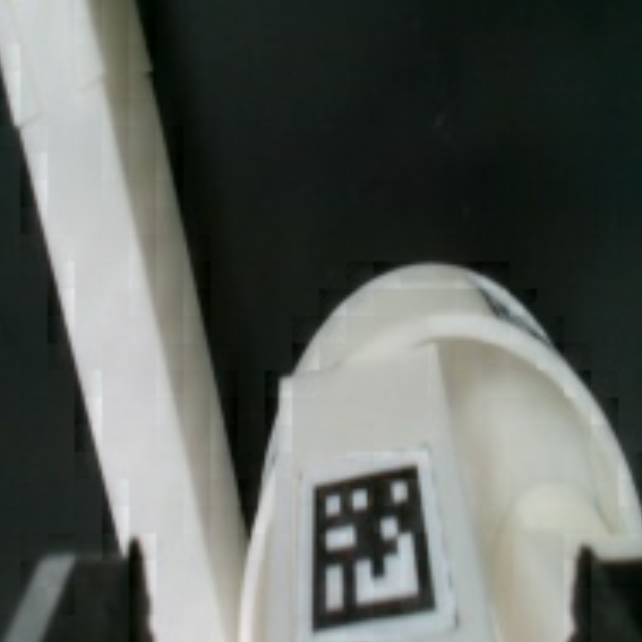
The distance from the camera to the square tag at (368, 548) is 3.5 in.
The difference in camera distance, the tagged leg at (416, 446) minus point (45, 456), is -2.4 in.
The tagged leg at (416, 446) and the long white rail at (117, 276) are 2.7 in apart.
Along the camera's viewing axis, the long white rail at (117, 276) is 4.8 in out.
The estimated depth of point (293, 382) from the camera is 4.7 in.
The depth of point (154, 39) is 5.6 in.
